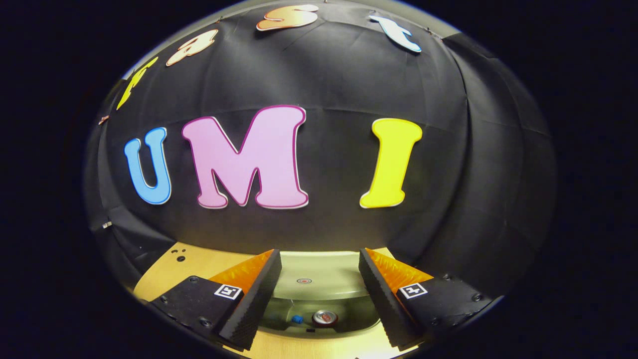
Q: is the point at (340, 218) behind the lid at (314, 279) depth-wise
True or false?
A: true
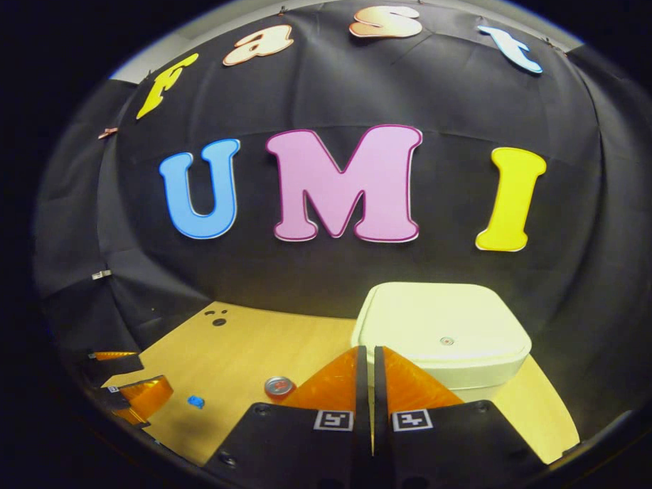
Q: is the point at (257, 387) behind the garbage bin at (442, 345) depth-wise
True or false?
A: true
